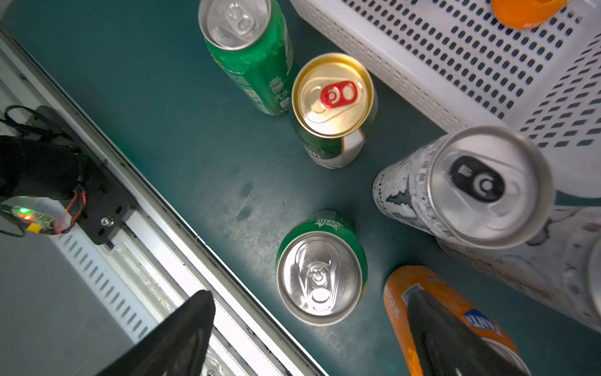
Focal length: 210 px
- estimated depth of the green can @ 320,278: 5.2 in
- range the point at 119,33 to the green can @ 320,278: 16.2 in
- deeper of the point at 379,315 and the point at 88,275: the point at 88,275
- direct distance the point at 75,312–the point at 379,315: 15.1 in
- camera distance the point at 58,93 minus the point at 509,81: 2.5 in
